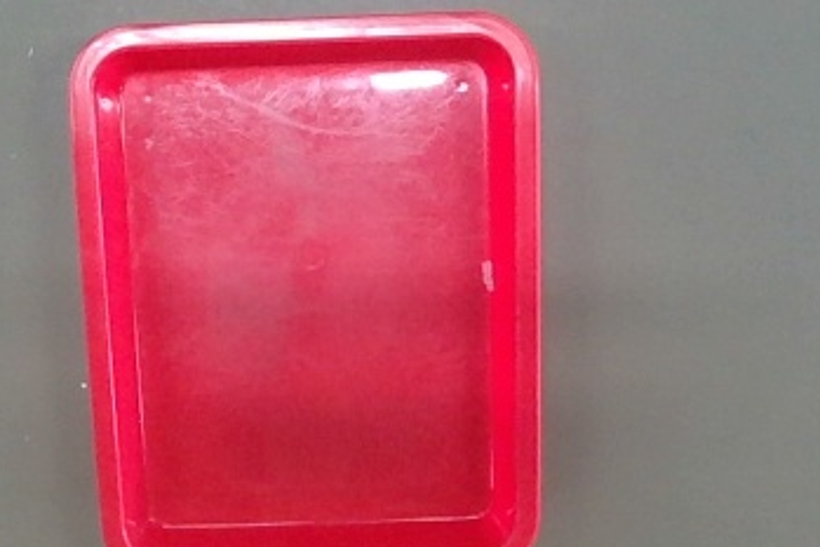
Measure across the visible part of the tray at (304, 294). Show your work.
True size ≈ 27.0 cm
Opposite edges: (86, 306), (539, 292)
Size in the image = sqrt((539 - 86)^2 + (306 - 292)^2) = 453 px
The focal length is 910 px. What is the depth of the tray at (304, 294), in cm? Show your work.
Depth = focal length * true size / size in the image = 910 * 27.0 / 453 = 54.2 cm
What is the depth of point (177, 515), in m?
0.58
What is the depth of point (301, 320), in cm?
56.2
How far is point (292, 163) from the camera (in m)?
0.55
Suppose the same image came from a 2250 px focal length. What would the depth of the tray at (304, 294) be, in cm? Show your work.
Depth = focal length * true size / size in the image = 2250 * 27.0 / 453 = 134.1 cm
